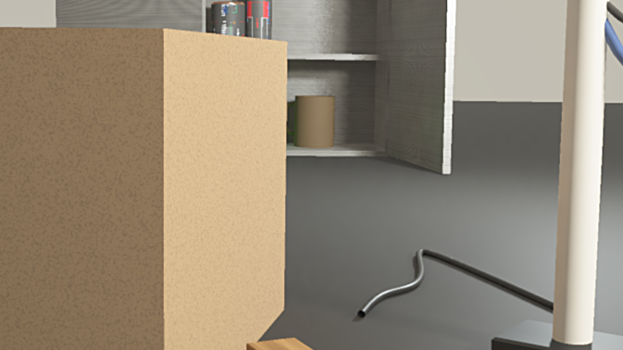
Tell me if the spot at pixel [605, 323] is farther away than the spot at pixel [126, 250].
A: No
B: Yes
Answer: B
Tell me how far into the scene the spot at pixel [126, 294] sits, measured from the camera.
A: 155 mm
B: 280 mm
C: 505 mm
Answer: C
What's the range from the camera to the spot at pixel [212, 222]?
A: 306 mm
B: 585 mm
Answer: B
Compared with the spot at pixel [45, 196], is the spot at pixel [292, 70] closer to the camera?
A: No
B: Yes
Answer: A
